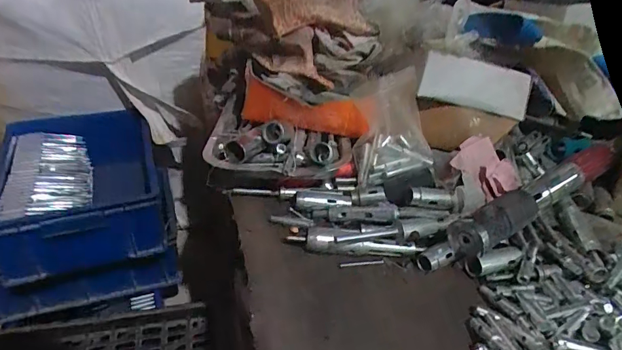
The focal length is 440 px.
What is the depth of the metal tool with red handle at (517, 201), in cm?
50.8
